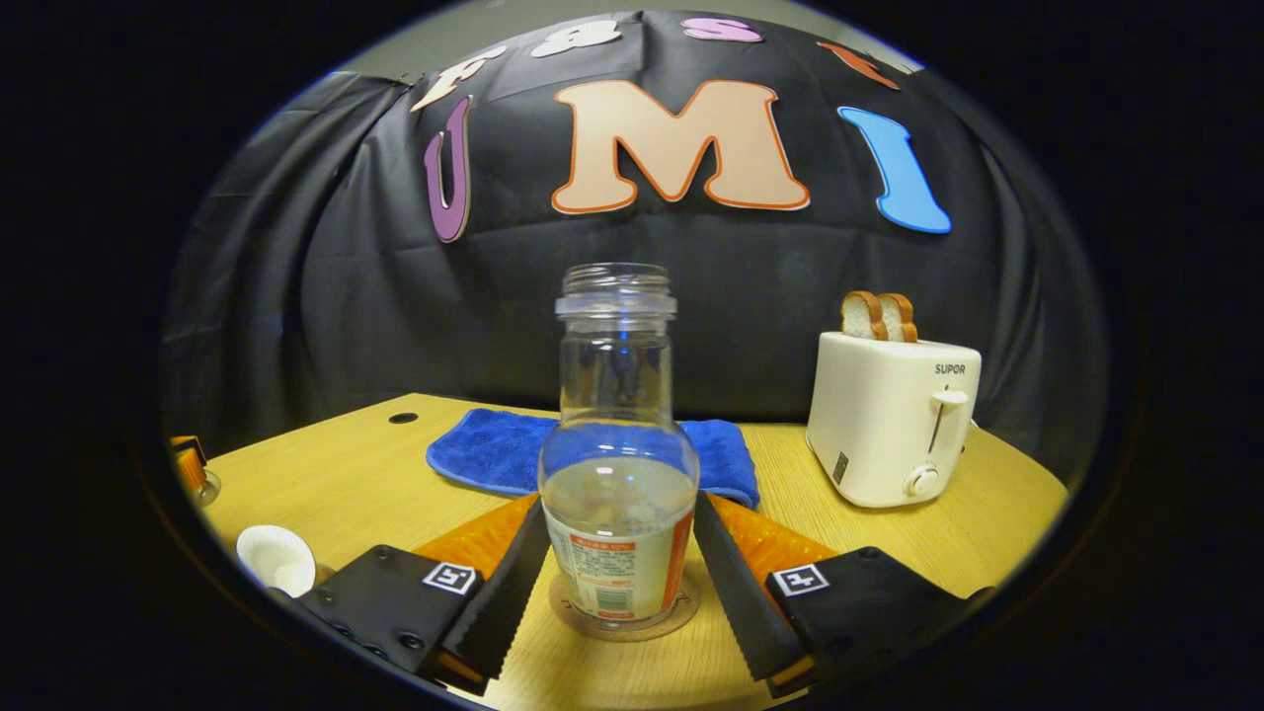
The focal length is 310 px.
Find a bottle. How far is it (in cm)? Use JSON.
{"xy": [616, 452], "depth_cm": 9.8}
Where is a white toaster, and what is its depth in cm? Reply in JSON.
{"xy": [897, 388], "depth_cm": 17.7}
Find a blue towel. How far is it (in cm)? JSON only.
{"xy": [485, 455], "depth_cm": 29.6}
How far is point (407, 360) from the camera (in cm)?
55.2
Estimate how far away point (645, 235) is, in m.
0.396
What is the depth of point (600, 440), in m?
0.100
